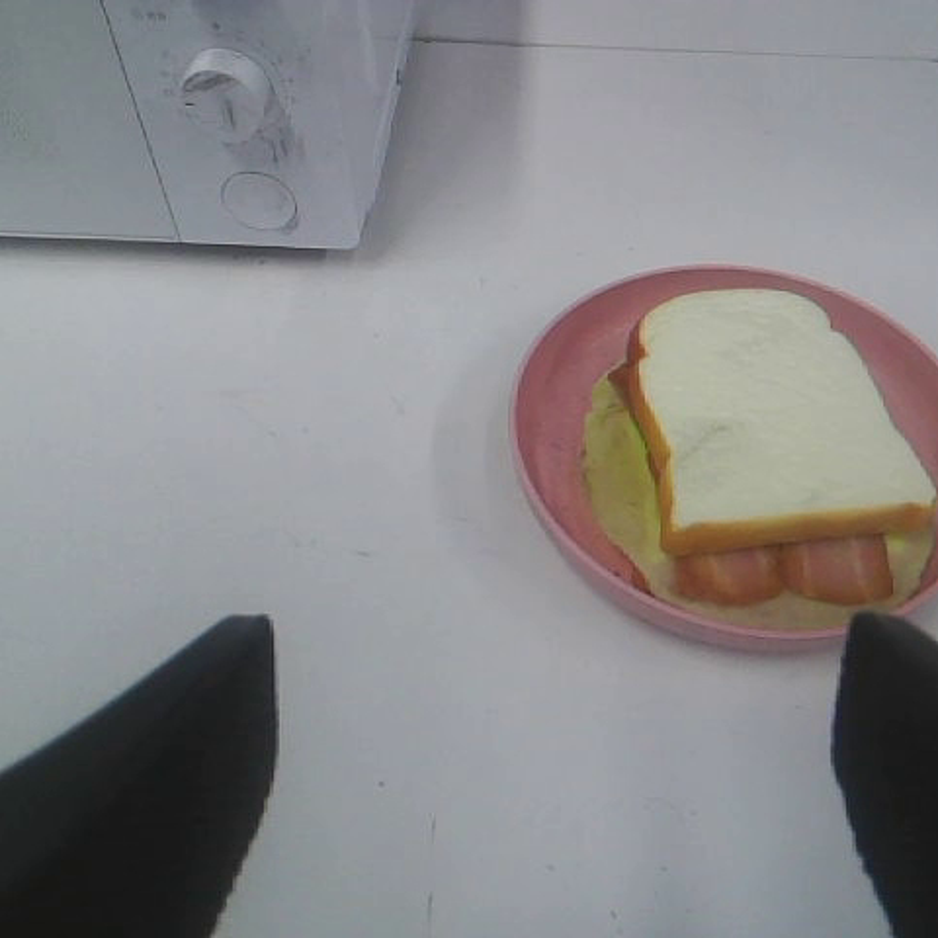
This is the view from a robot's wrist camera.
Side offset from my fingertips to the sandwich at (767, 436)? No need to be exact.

For the sandwich at (767, 436): 9cm to the right.

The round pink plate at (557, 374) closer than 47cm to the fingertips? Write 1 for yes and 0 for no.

1

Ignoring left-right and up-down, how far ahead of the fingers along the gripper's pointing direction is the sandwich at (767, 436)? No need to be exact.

Something like 27cm.

